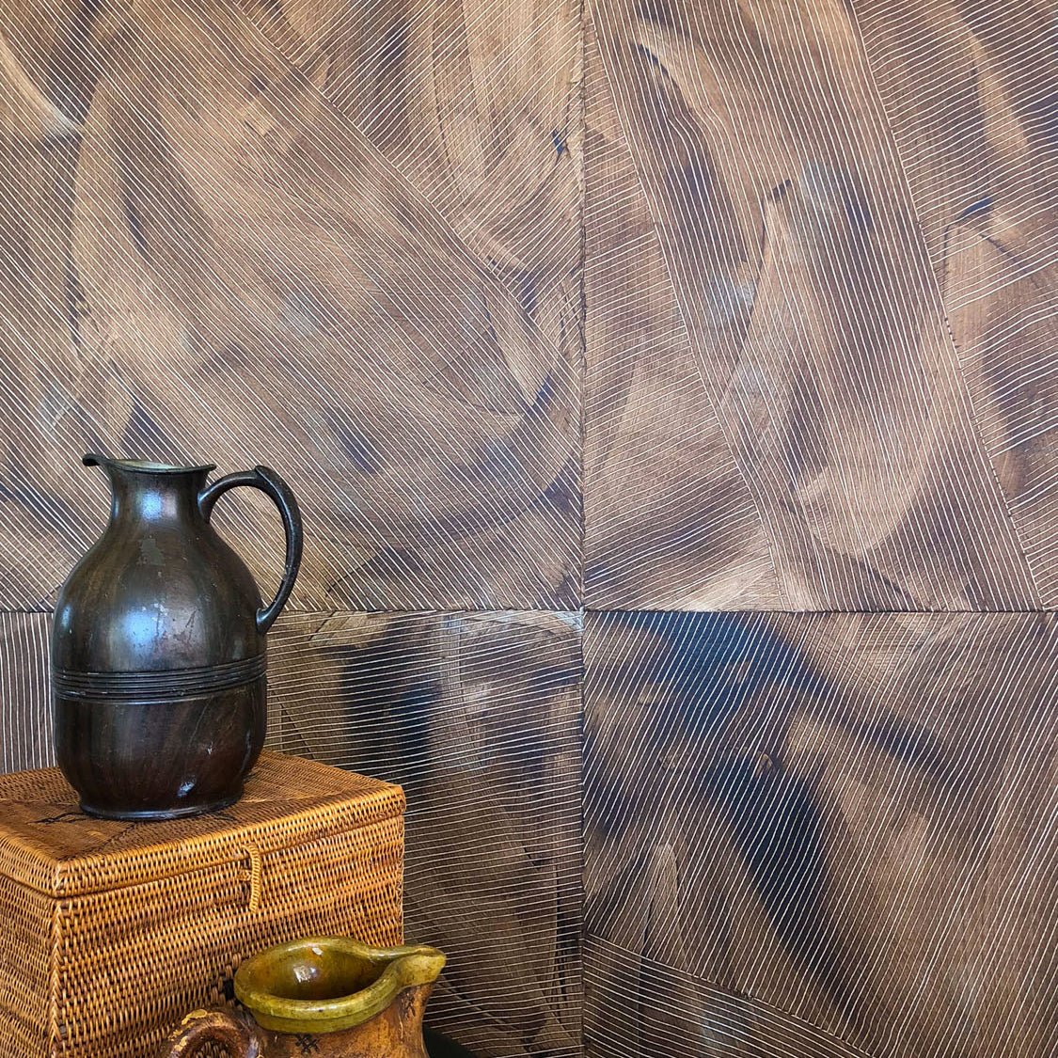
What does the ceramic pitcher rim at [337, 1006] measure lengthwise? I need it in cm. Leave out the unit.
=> 13.8
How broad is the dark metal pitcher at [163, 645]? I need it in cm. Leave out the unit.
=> 16.1
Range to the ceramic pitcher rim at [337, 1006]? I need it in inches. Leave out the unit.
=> 45.2
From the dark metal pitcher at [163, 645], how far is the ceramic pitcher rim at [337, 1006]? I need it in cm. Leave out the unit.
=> 30.7
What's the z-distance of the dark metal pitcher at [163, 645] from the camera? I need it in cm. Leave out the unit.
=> 129.7
